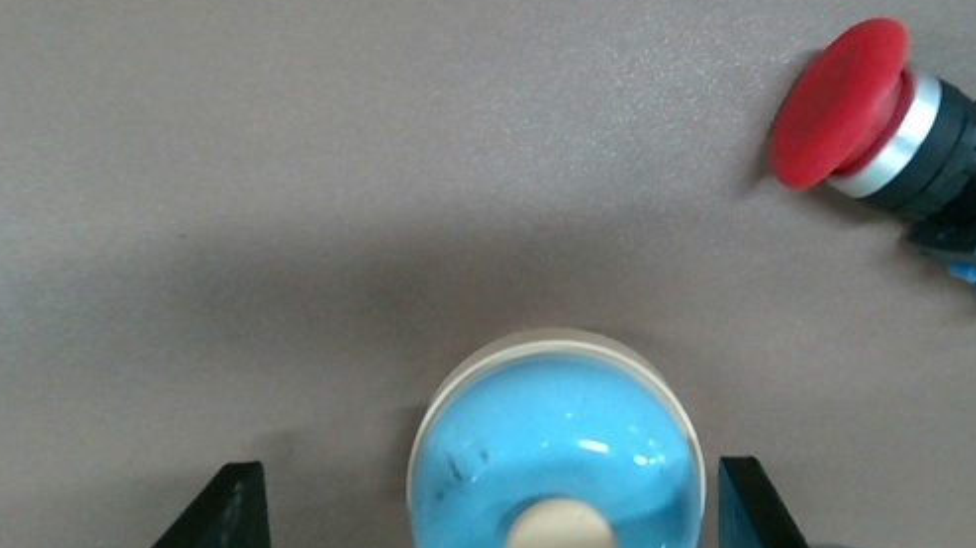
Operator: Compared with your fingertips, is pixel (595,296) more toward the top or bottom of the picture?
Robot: top
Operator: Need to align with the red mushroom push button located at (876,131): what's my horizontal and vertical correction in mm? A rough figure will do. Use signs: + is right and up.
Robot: [73, 74]
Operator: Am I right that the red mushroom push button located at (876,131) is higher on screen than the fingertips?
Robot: yes
